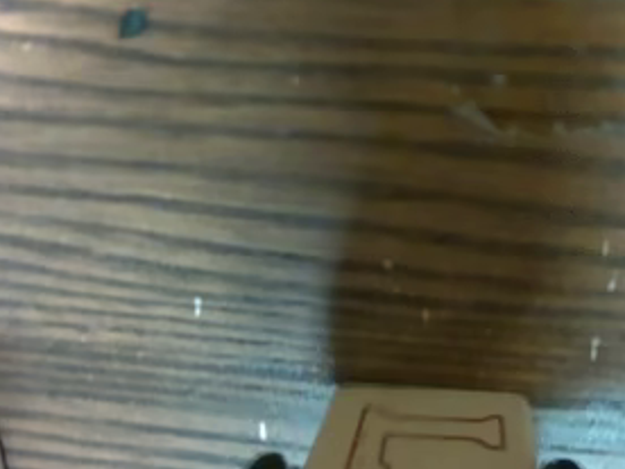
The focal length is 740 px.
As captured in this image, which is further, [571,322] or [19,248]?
[19,248]

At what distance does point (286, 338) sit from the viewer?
113 millimetres

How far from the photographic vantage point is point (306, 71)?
99 millimetres

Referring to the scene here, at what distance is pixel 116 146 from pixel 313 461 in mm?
52

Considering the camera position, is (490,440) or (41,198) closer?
(490,440)

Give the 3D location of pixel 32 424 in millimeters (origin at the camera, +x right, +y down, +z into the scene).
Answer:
(-45, 32, 131)

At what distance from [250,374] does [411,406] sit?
2.6 cm

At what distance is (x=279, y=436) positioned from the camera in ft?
0.391

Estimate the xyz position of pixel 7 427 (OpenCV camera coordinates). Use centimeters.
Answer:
(-5.0, 3.2, 13.3)

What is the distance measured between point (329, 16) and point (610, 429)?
2.79 inches

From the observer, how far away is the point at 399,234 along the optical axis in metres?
0.103

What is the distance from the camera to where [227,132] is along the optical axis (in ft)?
0.343

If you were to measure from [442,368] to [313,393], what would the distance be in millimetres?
21

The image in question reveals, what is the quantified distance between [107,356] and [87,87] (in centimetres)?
4.2

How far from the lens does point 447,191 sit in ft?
0.324

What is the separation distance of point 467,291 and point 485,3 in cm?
3.9

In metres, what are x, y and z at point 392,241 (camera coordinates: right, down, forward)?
(0.012, 0.001, 0.103)

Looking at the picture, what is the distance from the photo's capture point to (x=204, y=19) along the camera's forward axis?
10.0 cm

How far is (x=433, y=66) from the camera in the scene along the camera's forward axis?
0.308 feet

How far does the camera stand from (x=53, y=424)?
0.427ft

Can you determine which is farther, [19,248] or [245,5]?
[19,248]
